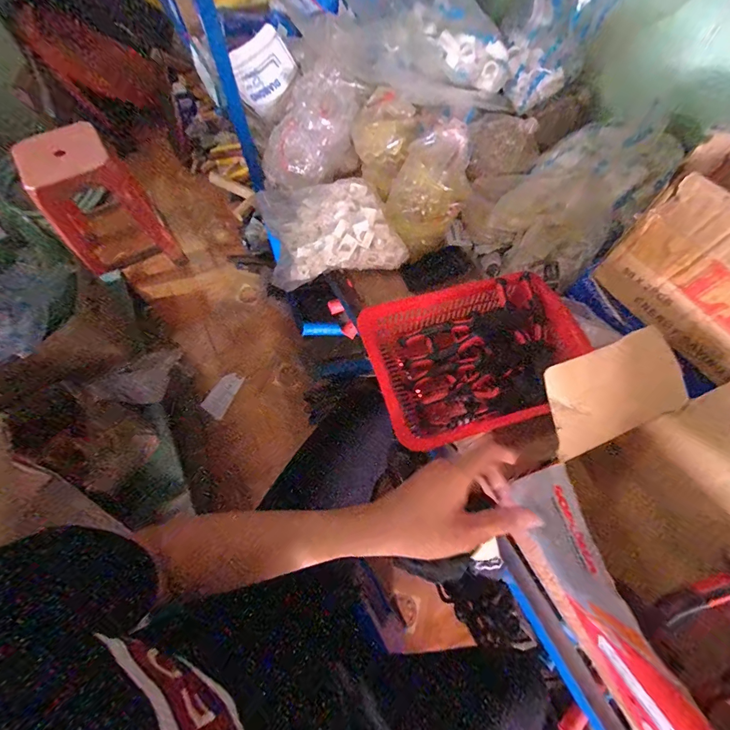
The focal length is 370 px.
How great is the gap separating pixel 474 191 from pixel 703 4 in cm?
31.5

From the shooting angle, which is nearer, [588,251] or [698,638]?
[698,638]

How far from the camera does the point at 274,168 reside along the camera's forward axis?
65.5 cm

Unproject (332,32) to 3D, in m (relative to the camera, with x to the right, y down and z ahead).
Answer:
(-0.050, -0.512, 0.570)

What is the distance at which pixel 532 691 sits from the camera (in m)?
0.765

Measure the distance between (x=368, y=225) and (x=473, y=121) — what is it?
246 millimetres

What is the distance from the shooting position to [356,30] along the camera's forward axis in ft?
1.838

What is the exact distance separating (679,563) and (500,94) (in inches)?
25.61

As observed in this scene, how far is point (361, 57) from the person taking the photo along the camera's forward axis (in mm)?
570

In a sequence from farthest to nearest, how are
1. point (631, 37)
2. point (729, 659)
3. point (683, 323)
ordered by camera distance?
point (631, 37) → point (683, 323) → point (729, 659)

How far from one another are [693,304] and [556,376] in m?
0.228

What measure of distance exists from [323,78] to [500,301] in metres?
0.468

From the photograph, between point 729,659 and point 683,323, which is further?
point 683,323

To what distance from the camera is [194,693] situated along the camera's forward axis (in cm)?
26.1

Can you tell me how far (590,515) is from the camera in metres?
0.376

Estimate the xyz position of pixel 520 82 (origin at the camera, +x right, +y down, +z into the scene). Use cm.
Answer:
(23.7, -43.1, 56.4)

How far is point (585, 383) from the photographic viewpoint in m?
0.300

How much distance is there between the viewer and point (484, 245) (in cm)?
60.2

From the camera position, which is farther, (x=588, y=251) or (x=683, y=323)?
(x=588, y=251)

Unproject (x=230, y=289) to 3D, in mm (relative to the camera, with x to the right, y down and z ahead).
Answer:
(-570, -322, 1573)

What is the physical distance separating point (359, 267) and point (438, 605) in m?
0.988

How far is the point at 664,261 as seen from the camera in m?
0.394

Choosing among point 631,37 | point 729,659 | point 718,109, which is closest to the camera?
point 729,659
